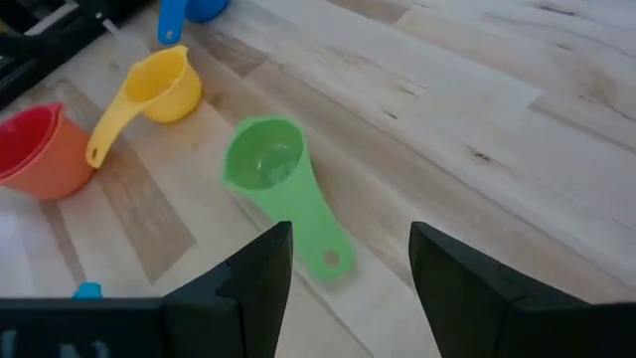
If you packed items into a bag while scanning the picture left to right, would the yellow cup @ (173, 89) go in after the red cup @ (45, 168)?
Yes

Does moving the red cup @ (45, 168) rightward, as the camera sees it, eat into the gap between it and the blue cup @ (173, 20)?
Yes

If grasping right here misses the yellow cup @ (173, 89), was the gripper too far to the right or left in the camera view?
Right

